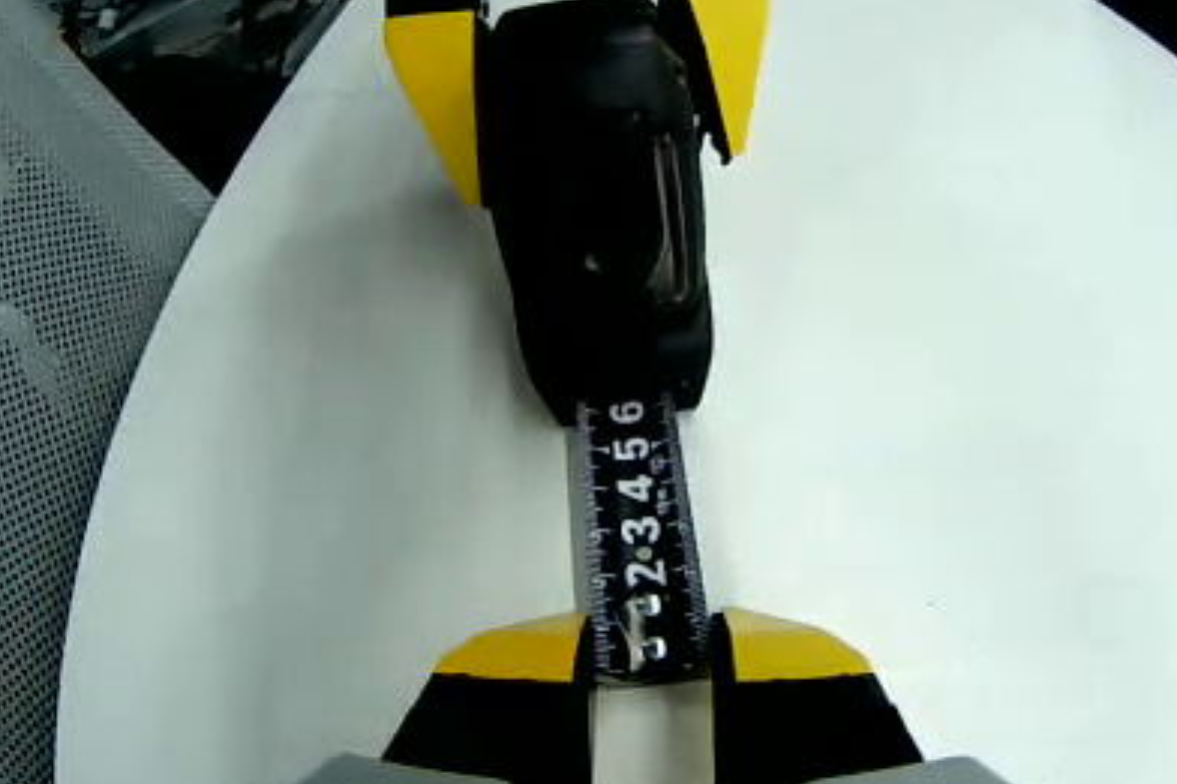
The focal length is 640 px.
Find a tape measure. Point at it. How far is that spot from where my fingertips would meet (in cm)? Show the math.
Where the fingertips would meet: pixel (653, 610), depth ≈ 12.5 cm
Tape measure: pixel (632, 494), depth ≈ 13.4 cm
Ahead = object depth - fingertip depth = 13.4 - 12.5 = 0.9 cm
Right of the fingertips ≈ -0.4 cm
Down from the fingertips ≈ -2.4 cm
Total distance = √(ahead² + right² + down²) = √(0.9² + (-0.4)² + (-2.4)²) = 2.6 cm
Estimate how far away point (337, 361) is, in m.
0.18
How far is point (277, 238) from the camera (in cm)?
22.1
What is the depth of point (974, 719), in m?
0.10
